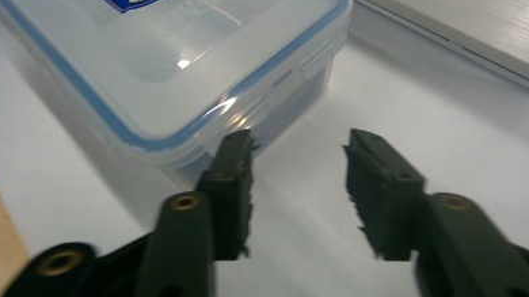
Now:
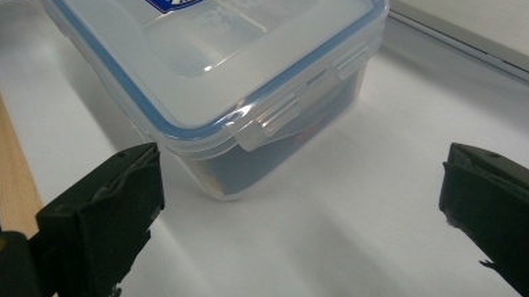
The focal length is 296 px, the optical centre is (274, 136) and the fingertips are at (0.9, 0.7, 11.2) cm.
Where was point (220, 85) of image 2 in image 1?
[186, 92]
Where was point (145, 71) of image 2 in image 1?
[107, 79]
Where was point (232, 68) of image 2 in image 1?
[198, 73]
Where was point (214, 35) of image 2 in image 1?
[177, 37]
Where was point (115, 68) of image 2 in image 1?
[74, 77]
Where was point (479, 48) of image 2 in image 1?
[441, 35]
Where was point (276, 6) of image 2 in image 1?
[239, 4]
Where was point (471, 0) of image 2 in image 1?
out of view
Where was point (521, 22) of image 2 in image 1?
[480, 9]
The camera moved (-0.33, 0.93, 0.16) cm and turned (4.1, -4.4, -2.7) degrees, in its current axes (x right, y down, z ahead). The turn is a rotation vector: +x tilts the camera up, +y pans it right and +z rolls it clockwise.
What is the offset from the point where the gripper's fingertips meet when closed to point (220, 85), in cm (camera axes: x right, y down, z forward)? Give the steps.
Same point in image 1: (186, 92)
Lens distortion: small
Without the rotation = (186, 92) rotated by (-4.1, 4.4, 2.7) degrees = (212, 111)
Shift in y = 111 - 85 = 26 px
Pixels from centre = 111 - 136 = -25 px
Depth = (focal length * move down - pixels from centre * move ahead) / shift = (296 * 0.93 - (-25) * 0.16) / 26 = (275.28 - (-4)) / 26 = 279.28 / 26 = 10.7 cm
Right of the camera = (x - centre x) * depth / focal length = (220 - 274) * 10.7 / 296 = -2.0 cm
Down from the camera = (y - centre y) * depth / focal length = (85 - 136) * 10.7 / 296 = -1.8 cm
From the fingertips = (right, down, depth) - fingertips = (-2.0, -1.8, 10.7) - (0.9, 0.7, 11.2) = (-2.9, -2.5, -0.5) cm
Would closing now pinch that exact spot? no
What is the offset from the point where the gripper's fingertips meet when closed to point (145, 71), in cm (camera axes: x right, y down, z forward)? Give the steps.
Same point in image 1: (107, 79)
Lens distortion: small
Without the rotation = (107, 79) rotated by (-4.1, 4.4, 2.7) degrees = (140, 96)
Shift in y = 96 - 71 = 25 px
Pixels from centre = 96 - 136 = -40 px
Depth = (focal length * move down - pixels from centre * move ahead) / shift = (296 * 0.93 - (-40) * 0.16) / 25 = (275.28 - (-6.4)) / 25 = 281.68 / 25 = 11.3 cm
Right of the camera = (x - centre x) * depth / focal length = (145 - 274) * 11.3 / 296 = -4.9 cm
Down from the camera = (y - centre y) * depth / focal length = (71 - 136) * 11.3 / 296 = -2.5 cm
From the fingertips = (right, down, depth) - fingertips = (-4.9, -2.5, 11.3) - (0.9, 0.7, 11.2) = (-5.8, -3.2, 0.1) cm
Would closing now pinch that exact spot? no
